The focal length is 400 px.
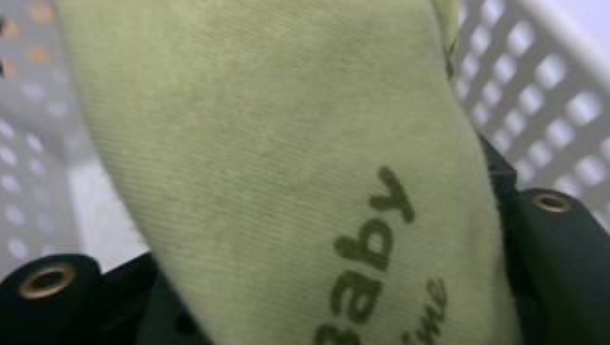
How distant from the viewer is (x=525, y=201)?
7.9 centimetres

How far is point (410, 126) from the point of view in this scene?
65 mm

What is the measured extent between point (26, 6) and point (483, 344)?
216 millimetres

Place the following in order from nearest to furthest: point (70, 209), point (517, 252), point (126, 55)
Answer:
1. point (126, 55)
2. point (517, 252)
3. point (70, 209)

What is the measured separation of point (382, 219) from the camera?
61mm

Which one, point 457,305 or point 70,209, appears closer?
point 457,305

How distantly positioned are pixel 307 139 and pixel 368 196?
1.3 cm

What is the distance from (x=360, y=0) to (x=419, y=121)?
0.022m

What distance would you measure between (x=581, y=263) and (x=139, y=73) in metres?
0.074

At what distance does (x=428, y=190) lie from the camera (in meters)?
0.065

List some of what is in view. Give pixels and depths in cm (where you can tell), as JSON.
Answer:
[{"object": "cloth", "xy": [294, 163], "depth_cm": 5.7}, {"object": "basket wall", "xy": [587, 119]}]

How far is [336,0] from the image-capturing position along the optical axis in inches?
2.39

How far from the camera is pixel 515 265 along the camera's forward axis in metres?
0.078

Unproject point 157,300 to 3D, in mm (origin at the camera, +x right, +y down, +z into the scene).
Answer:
(-23, 20, 65)

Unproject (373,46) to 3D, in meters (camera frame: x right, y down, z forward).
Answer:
(0.011, -0.021, 0.063)

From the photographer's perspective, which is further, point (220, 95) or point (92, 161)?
point (92, 161)

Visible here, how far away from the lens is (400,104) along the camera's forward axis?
65 millimetres

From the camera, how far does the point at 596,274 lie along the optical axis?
60 millimetres
